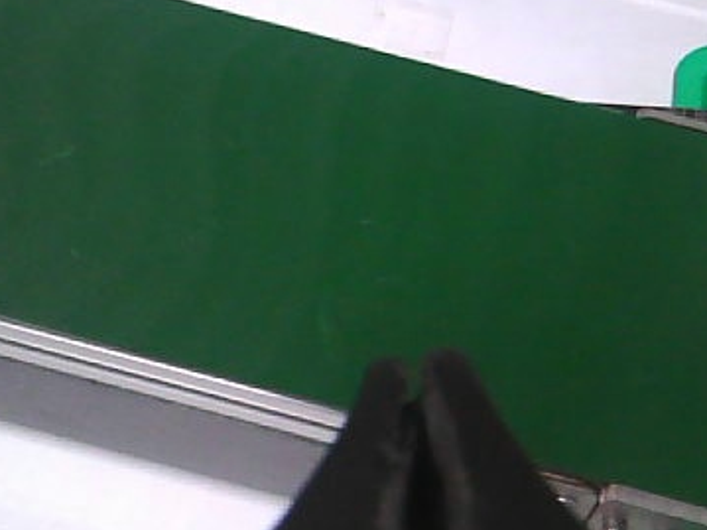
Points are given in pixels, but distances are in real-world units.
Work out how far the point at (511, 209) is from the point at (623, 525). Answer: Approximately 10.6 cm.
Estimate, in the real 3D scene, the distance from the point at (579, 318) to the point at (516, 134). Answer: Roughly 7.7 cm in a straight line.
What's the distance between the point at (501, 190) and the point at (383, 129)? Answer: That's roughly 4.8 cm.
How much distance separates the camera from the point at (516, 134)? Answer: I'd estimate 34.6 cm.
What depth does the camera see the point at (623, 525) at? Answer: The camera is 27.6 cm from the point at (623, 525).
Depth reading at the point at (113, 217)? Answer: Roughly 31.1 cm.
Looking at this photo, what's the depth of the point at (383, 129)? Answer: That's 34.2 cm.
